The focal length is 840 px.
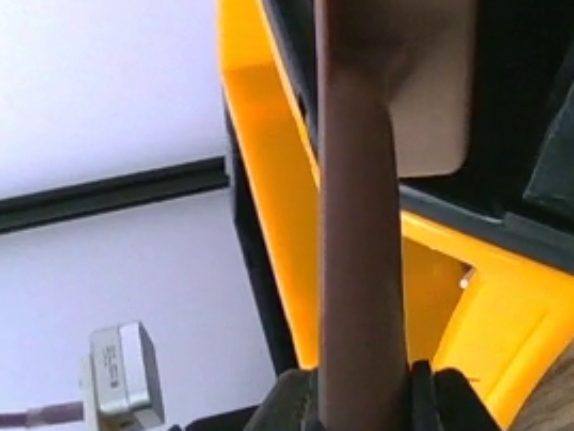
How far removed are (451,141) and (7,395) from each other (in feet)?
2.598

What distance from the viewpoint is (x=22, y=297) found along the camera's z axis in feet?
2.911

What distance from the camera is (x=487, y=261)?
0.587 ft

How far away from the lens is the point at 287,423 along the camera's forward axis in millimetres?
81

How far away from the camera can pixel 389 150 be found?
10.1cm

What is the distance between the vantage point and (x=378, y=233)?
0.306ft

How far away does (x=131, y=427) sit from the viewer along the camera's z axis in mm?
399

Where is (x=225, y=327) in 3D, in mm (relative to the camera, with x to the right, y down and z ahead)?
(-62, 113, 888)

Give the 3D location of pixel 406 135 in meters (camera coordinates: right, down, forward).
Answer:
(0.020, -0.013, 0.137)

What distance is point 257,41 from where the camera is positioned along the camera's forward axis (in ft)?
1.070

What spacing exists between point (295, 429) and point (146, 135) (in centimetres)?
79.8

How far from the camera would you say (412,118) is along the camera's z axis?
13.3cm

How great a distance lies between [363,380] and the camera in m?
0.083

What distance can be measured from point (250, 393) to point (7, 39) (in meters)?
0.419

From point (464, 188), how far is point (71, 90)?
638mm

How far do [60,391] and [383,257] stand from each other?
0.813 metres

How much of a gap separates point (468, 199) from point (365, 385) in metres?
0.081

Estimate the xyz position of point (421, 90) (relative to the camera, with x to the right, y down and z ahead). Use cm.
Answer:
(2.1, -2.0, 12.8)
